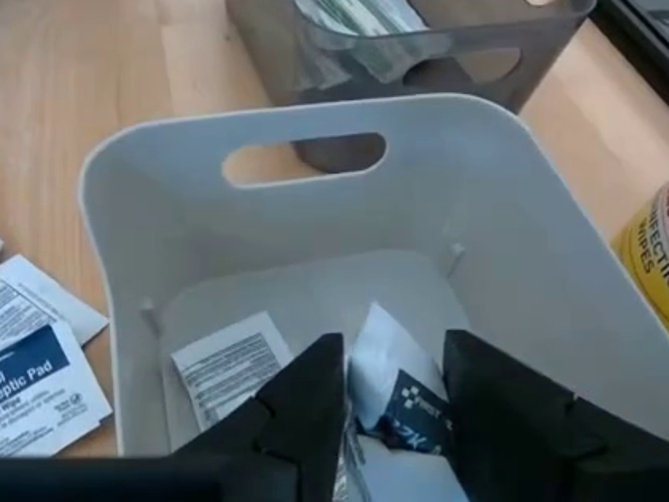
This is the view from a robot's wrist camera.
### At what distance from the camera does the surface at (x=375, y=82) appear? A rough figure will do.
Depth: 21 centimetres.

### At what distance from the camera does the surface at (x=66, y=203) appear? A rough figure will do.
Depth: 23 centimetres.

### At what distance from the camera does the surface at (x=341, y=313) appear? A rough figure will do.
Depth: 21 centimetres.

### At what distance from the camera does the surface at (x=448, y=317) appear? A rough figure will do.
Depth: 21 centimetres.

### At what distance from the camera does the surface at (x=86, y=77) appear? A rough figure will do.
Depth: 28 centimetres.

